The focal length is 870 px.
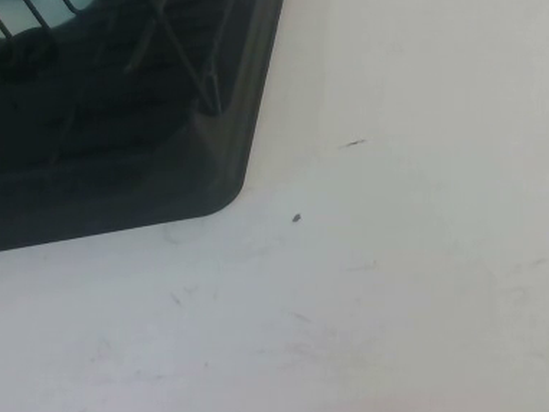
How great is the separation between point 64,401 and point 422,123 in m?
0.178

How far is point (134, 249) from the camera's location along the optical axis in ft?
1.189

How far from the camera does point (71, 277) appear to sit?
364mm

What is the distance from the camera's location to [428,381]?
10.54 inches

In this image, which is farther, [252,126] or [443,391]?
[252,126]

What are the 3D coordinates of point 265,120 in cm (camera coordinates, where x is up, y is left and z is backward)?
(3.9, 0.4, -39.9)

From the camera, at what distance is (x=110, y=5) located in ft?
1.541

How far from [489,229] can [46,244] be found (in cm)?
19.4

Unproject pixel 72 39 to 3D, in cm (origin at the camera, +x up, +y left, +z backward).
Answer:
(8.6, 10.4, -45.4)

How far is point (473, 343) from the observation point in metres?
0.272

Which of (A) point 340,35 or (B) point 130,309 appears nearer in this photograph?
(B) point 130,309

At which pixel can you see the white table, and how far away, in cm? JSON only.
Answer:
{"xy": [431, 146], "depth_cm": 34.9}

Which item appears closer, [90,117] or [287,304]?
[287,304]

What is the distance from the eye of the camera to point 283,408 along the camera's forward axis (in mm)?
280

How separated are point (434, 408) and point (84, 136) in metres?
0.201

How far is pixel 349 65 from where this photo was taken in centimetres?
40.8

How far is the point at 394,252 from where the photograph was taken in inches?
12.31

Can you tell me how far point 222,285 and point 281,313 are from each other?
31 millimetres
